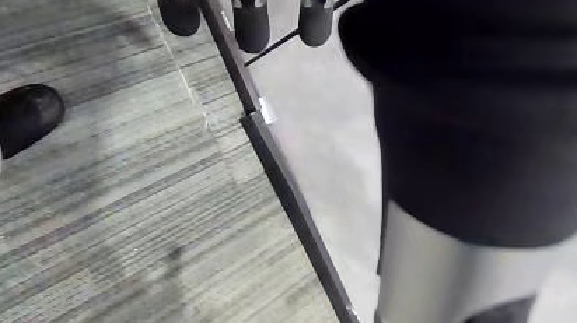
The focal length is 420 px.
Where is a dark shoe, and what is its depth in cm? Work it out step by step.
Pixel: (27, 112)
Edges: (13, 90), (38, 140)
Apparent size = √((38 − 13)² + (140 − 90)²) = 56 px
Actual size ≈ 6.8 cm
Distance = focal length × actual size / apparent size = 420 × 6.8 / 56 = 51.0 cm
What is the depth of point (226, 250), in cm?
65.2
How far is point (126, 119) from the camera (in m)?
0.603
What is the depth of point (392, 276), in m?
0.069
